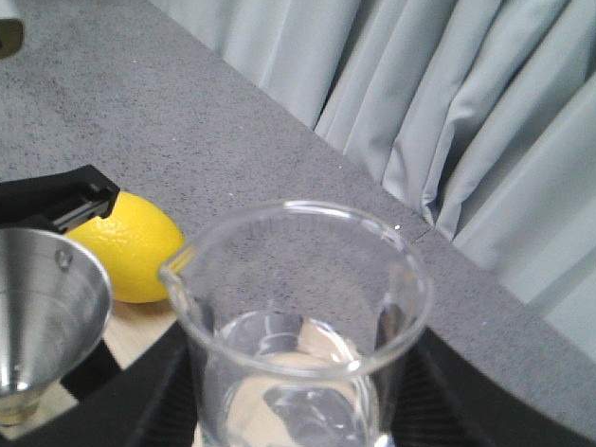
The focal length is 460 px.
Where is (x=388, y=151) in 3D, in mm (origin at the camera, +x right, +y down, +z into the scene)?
(113, -89, 573)

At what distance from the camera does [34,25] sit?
0.56 meters

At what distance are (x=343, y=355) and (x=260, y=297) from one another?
0.03m

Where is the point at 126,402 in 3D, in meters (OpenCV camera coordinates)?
(-0.026, 0.028, 0.073)

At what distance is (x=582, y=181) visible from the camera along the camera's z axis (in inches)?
17.66

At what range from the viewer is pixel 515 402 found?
7.3cm

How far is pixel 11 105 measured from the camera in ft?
1.45

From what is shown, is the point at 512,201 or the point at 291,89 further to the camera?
the point at 291,89

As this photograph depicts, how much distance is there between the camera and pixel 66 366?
0.12 m

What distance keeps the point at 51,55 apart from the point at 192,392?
1.808 feet

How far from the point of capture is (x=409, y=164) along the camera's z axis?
54.3cm

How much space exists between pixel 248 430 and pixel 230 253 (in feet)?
0.12

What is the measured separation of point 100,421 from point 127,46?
626 mm

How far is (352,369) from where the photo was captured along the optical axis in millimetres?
80

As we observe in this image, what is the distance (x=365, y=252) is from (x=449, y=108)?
1.328ft

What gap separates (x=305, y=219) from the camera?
10.7 centimetres

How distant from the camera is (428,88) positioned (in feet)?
1.61

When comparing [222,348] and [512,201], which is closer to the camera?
[222,348]

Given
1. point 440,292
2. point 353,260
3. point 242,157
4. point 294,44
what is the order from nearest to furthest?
point 353,260 → point 440,292 → point 242,157 → point 294,44

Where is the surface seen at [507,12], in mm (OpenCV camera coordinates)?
(187, -188, 413)

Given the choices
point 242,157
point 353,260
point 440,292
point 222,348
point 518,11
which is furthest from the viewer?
point 242,157

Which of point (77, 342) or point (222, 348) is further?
point (77, 342)

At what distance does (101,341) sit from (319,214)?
0.08 metres
